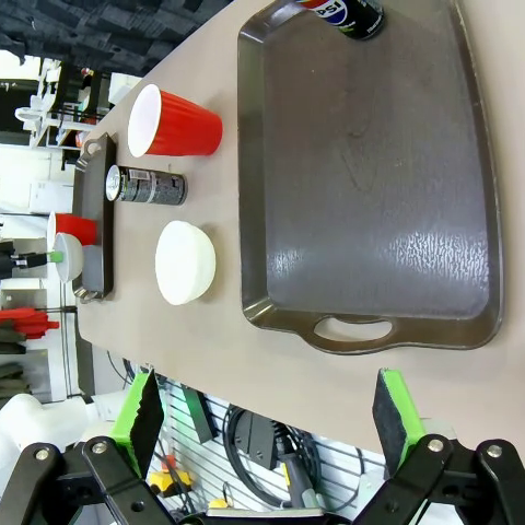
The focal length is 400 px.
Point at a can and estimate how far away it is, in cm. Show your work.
Position in the image: (129, 185)
Endpoints: (145, 203), (147, 170)
Span in pixels = sqrt((147 - 145)^2 + (203 - 170)^2) = 33 px
Real span ≈ 4.8 cm
Distance = focal length * real span / span in pixels = 400 * 4.8 / 33 = 58.2 cm
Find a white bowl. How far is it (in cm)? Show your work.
Position in the image: (185, 256)
Endpoints: (185, 222), (185, 303)
Span in pixels = 303 - 222 = 81 px
Real span ≈ 10.5 cm
Distance = focal length * real span / span in pixels = 400 * 10.5 / 81 = 51.9 cm
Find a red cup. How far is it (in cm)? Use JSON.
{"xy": [167, 125], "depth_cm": 45.9}
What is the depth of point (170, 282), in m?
0.539
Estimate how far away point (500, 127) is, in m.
0.253
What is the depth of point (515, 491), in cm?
6.9
